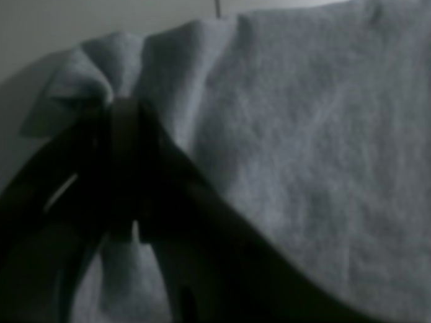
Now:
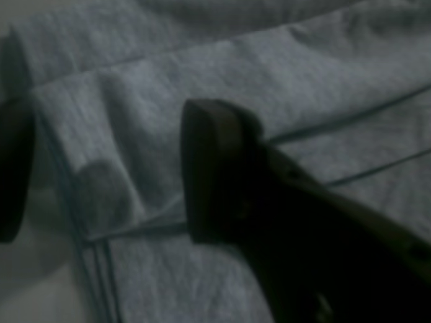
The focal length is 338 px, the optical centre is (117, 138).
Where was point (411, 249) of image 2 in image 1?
on the gripper
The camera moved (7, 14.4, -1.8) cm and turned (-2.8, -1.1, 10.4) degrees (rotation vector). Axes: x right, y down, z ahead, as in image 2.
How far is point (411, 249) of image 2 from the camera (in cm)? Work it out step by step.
In image 1: it moves with the camera, so can't triangulate
Depth ≈ 5.1 cm
